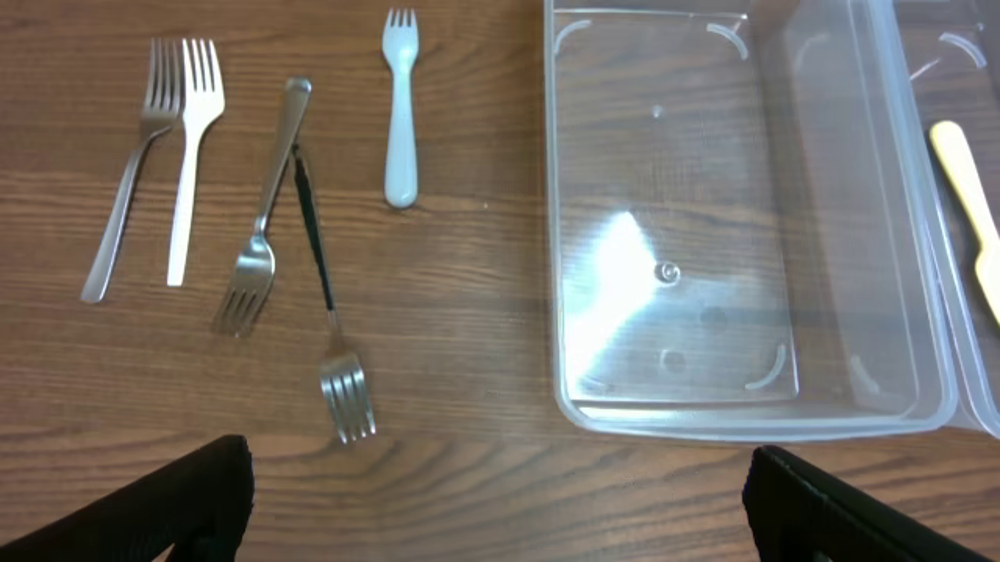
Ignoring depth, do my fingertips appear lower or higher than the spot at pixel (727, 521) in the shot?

higher

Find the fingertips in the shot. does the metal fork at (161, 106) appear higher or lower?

higher

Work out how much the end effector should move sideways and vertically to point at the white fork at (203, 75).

211 millimeters to the left / 47 millimeters up

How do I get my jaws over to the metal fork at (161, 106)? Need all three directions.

237 millimeters to the left / 28 millimeters up / 297 millimeters forward

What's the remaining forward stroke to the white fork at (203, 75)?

313 millimeters

